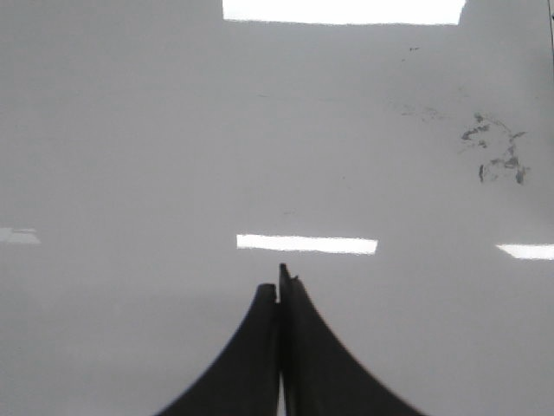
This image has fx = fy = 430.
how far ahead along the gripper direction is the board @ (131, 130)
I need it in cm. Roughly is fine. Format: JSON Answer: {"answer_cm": 25}
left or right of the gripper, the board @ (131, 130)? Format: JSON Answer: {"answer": "left"}
